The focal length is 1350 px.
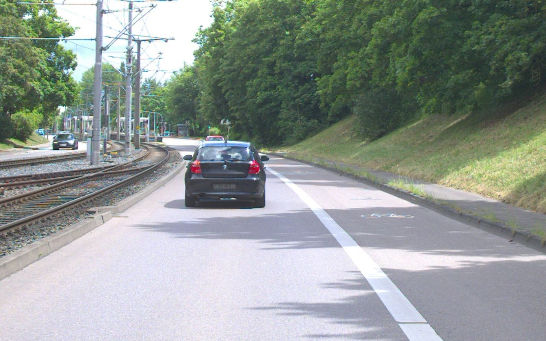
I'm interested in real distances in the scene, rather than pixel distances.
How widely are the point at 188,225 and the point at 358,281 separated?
30.0 feet

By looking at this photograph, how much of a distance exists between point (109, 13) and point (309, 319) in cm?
5277

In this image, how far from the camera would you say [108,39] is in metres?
63.0

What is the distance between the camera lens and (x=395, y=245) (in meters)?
18.9

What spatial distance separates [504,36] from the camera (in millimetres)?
45665

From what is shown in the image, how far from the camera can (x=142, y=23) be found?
62.6 m

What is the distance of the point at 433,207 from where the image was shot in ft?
95.0

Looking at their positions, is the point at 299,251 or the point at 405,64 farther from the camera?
the point at 405,64

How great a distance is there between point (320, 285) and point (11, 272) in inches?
125

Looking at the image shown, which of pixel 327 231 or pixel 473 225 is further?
pixel 473 225

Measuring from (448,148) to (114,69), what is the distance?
19382mm

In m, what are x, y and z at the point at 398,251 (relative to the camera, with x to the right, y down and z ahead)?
(1.68, 1.07, 18.00)

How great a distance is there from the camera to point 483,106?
5860 cm

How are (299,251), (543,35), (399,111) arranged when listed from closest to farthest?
(299,251), (543,35), (399,111)

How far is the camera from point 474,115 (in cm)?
5899

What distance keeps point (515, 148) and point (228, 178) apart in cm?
1478

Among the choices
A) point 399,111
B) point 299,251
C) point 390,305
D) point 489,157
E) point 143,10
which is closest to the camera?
point 390,305

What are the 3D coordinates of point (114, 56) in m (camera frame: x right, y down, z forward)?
(-7.38, -5.32, 63.11)

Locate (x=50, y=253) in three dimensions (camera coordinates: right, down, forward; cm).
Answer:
(-268, 99, 1633)

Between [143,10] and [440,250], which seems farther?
[143,10]

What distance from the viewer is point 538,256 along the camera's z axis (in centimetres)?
1712

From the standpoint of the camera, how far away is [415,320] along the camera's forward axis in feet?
36.6

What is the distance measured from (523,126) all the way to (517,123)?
12.7 ft
